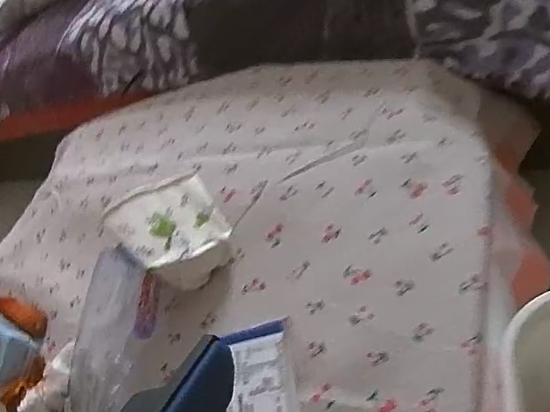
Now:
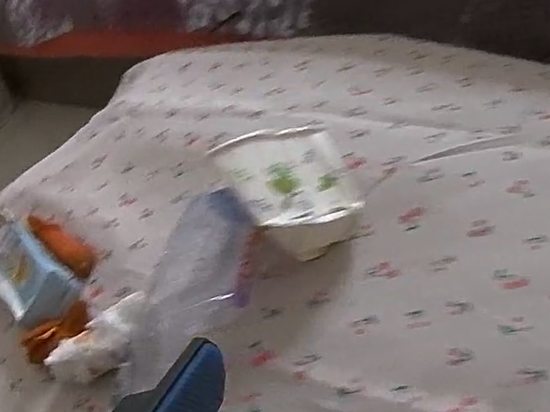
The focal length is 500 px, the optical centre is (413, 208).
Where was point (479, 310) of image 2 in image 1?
[332, 306]
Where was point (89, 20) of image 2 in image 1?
[22, 103]
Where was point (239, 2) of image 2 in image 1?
[138, 62]
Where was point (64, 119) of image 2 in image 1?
[25, 195]
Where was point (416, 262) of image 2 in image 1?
[280, 273]
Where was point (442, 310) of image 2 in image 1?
[303, 311]
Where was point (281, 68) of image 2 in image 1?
[173, 119]
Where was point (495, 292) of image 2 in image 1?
[345, 288]
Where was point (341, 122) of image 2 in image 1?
[217, 160]
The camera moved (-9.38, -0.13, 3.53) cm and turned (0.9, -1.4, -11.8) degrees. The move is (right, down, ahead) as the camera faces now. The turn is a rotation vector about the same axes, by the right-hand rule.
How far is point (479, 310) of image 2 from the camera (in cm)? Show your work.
Match in image 1: (332, 306)
Lens distortion: small
With the camera's turn undone = (332, 306) rotated by (-0.9, 1.4, 11.8) degrees = (325, 296)
Disparity in x = 325 - 479 = -154 px
Pixels from centre = 325 - 413 = -88 px
Depth = (focal length · move right - pixels from centre · move ahead) / disparity = (500 · (-9.38) - (-88) · 3.53) / (-154) = (-4690 - (-310.64)) / (-154) = -4379.36 / (-154) = 28.4 cm
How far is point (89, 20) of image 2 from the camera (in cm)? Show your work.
Match in image 1: (22, 103)
Lens distortion: too large to triangulate
Depth by eye ≈ 69.5 cm
